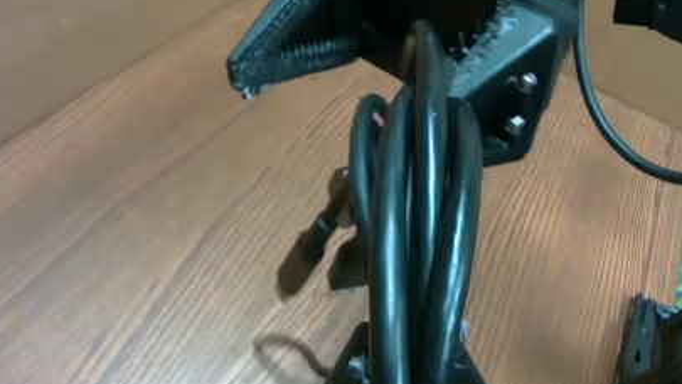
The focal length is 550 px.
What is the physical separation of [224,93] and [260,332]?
35.7 centimetres

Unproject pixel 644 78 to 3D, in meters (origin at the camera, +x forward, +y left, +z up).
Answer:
(0.876, -0.525, 0.196)

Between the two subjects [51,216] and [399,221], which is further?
[51,216]

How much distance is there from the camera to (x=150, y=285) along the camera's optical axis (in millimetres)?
606

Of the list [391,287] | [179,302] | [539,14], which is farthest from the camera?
[179,302]

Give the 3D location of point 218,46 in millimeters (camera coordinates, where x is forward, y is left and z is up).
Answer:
(850, 183, 222)

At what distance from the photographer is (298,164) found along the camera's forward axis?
733 millimetres

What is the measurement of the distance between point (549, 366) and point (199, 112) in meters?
0.547

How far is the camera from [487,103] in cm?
18.4

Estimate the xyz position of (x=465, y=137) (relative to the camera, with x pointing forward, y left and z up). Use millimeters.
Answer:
(93, -22, 10)

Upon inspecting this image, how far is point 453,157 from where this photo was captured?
9.1 centimetres

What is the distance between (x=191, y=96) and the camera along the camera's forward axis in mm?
777

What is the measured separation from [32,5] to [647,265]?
2.673 ft

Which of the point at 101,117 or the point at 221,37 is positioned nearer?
the point at 101,117

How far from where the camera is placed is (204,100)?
0.779 meters

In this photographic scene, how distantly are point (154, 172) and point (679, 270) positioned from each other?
70.8cm

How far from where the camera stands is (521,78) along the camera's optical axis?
0.182 metres

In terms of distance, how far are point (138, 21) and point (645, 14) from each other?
0.694 m

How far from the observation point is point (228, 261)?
2.081ft

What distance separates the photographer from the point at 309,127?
777 mm

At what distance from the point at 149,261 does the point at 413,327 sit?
1.911ft

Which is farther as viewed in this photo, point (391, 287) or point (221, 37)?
point (221, 37)

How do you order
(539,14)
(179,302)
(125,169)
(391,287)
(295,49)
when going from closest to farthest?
(391,287) < (539,14) < (295,49) < (179,302) < (125,169)
